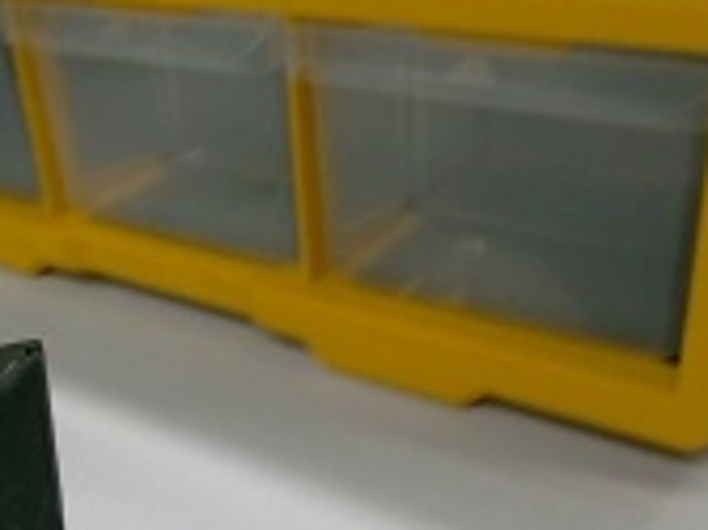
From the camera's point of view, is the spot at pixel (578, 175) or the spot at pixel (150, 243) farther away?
The spot at pixel (150, 243)
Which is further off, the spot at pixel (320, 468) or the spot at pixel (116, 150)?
The spot at pixel (116, 150)
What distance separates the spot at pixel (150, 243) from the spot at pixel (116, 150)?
3.5cm
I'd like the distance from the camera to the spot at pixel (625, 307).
24.1cm
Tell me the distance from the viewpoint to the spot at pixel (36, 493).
8.7cm
